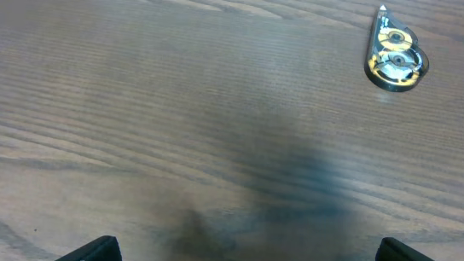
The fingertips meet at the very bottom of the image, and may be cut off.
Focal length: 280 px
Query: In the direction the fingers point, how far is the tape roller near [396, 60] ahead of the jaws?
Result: Approx. 16.5cm
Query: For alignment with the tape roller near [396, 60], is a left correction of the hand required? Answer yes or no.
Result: No
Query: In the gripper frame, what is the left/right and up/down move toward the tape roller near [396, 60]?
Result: 12.3cm to the right, 4.2cm up
